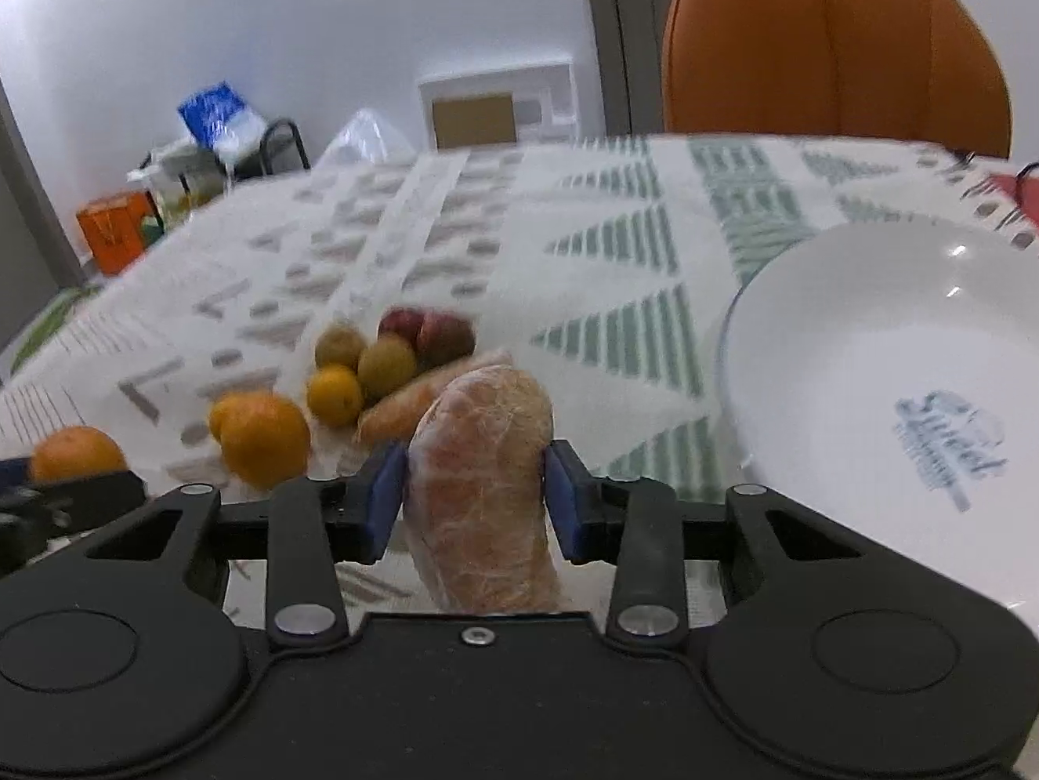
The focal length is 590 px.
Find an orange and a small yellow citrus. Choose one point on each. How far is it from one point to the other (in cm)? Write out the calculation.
Orange: pixel (71, 452), depth ≈ 16.8 cm
Small yellow citrus: pixel (333, 396), depth ≈ 24.1 cm
Gap across the image ≈ 8.5 cm
Depth gap = 24.1 - 16.8 = 7.3 cm
Straight-line distance = √(gap across the image² + depth gap²) = √(8.5² + 7.3²) = 11.2 cm
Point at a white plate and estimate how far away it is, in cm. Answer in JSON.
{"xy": [903, 371], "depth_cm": 19.7}
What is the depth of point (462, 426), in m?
0.13
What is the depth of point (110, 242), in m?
2.24
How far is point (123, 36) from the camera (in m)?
1.76
